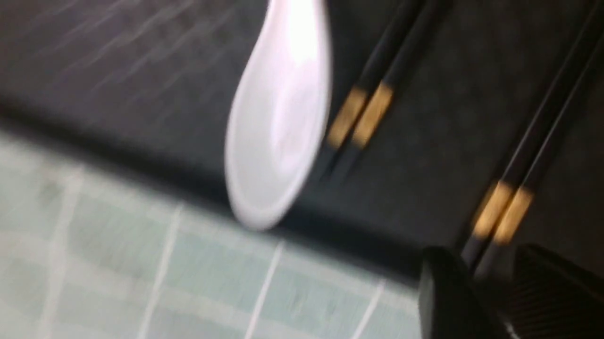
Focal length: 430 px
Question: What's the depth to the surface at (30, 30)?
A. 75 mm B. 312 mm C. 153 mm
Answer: C

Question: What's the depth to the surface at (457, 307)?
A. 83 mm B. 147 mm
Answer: A

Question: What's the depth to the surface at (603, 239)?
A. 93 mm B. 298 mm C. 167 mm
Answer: C

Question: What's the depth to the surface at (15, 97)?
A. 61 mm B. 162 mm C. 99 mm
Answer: B

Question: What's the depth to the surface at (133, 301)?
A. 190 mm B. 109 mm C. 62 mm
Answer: A

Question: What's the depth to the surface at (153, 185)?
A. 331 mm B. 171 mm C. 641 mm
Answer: B

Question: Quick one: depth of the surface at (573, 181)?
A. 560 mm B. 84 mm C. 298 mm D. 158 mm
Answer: D

